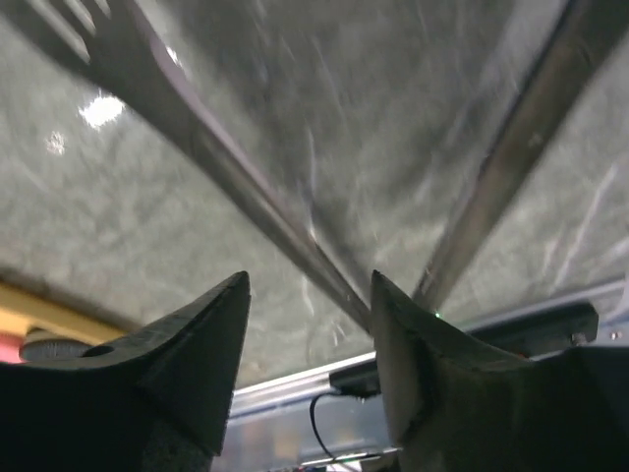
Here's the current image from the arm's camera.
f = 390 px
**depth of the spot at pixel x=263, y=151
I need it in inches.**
approximately 5.0 in

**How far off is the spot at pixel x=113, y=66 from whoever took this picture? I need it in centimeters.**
approximately 9.9 cm

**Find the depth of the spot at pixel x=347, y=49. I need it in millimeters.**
approximately 102 mm

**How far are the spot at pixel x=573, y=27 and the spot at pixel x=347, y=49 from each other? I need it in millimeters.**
approximately 62 mm

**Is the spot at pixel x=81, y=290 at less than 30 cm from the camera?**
yes

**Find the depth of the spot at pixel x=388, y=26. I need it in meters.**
approximately 0.098 m

